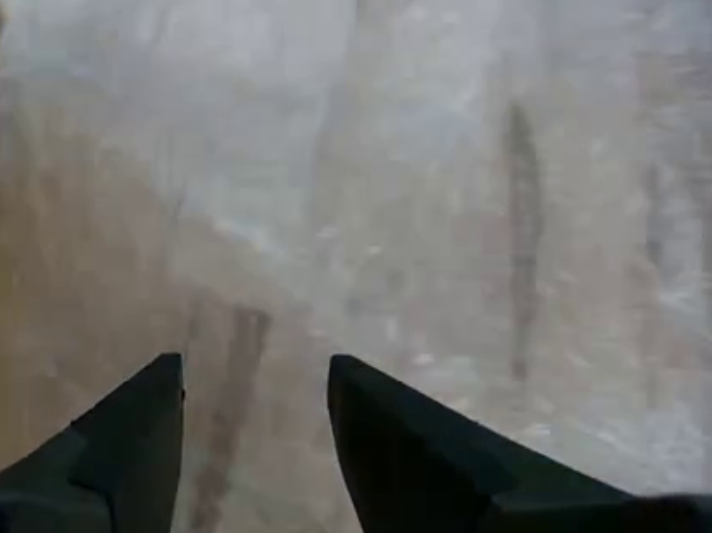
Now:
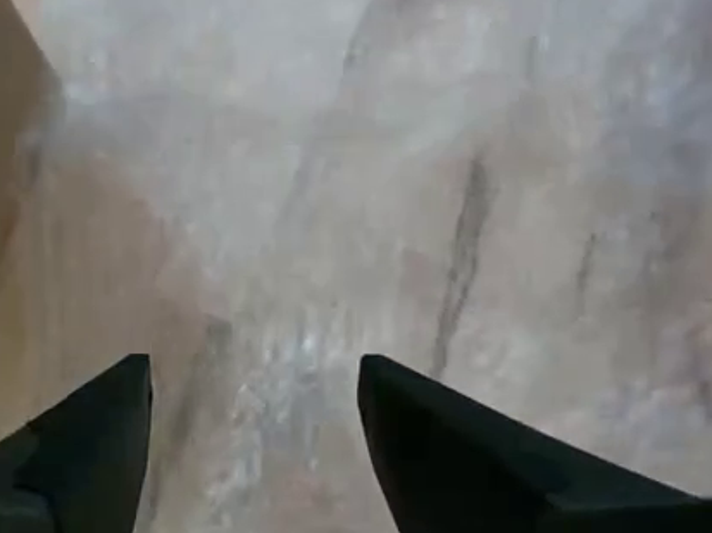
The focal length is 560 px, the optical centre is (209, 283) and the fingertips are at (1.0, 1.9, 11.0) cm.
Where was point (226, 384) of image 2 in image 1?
[270, 375]
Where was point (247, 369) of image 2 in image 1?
[293, 358]
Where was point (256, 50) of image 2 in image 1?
[253, 11]
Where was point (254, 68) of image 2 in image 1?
[253, 29]
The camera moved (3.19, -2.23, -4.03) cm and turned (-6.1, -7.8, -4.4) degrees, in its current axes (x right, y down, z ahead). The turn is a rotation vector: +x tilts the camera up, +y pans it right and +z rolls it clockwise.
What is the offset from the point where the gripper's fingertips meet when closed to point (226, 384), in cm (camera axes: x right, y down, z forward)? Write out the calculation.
In image 1: (270, 375)
Lens distortion: small
Corrected for the turn = (270, 375) rotated by (6.1, 7.8, 4.4) degrees = (342, 323)
Shift in x = 342 - 226 = 116 px
Pixels from centre = 342 - 209 = 133 px
Depth = (focal length * move right - pixels from centre * move ahead) / shift = (560 * 3.19 - 133 * (-4.03)) / 116 = (1786.4 - (-535.99)) / 116 = 2322.39 / 116 = 20.0 cm
Right of the camera = (x - centre x) * depth / focal length = (226 - 209) * 20.0 / 560 = 0.6 cm
Down from the camera = (y - centre y) * depth / focal length = (384 - 283) * 20.0 / 560 = 3.6 cm
From the fingertips = (right, down, depth) - fingertips = (0.6, 3.6, 20.0) - (1.0, 1.9, 11.0) = (-0.4, 1.7, 9.0) cm
If I closed now, would that point be between the fingertips? no
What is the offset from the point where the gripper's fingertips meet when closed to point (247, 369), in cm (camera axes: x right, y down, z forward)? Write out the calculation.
In image 1: (293, 358)
Lens distortion: small
Corrected for the turn = (293, 358) rotated by (6.1, 7.8, 4.4) degrees = (368, 309)
Shift in x = 368 - 247 = 121 px
Pixels from centre = 368 - 209 = 159 px
Depth = (focal length * move right - pixels from centre * move ahead) / shift = (560 * 3.19 - 159 * (-4.03)) / 121 = (1786.4 - (-640.77)) / 121 = 2427.17 / 121 = 20.1 cm
Right of the camera = (x - centre x) * depth / focal length = (247 - 209) * 20.1 / 560 = 1.4 cm
Down from the camera = (y - centre y) * depth / focal length = (369 - 283) * 20.1 / 560 = 3.1 cm
From the fingertips = (right, down, depth) - fingertips = (1.4, 3.1, 20.1) - (1.0, 1.9, 11.0) = (0.4, 1.2, 9.1) cm
If I closed now, would that point be between the fingertips? no
